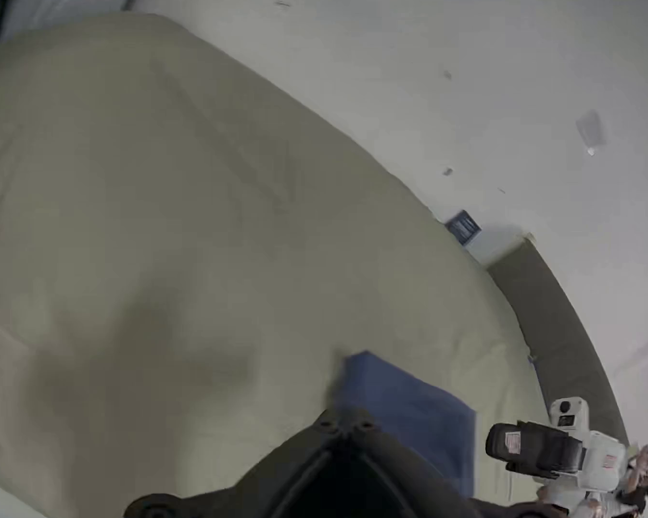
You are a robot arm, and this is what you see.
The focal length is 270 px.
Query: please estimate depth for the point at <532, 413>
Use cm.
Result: 59.6
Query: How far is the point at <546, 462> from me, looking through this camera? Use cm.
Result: 14.7
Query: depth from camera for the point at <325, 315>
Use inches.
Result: 12.3
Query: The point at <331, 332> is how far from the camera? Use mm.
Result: 302
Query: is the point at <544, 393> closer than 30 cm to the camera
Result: No
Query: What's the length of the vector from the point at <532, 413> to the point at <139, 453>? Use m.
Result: 0.987
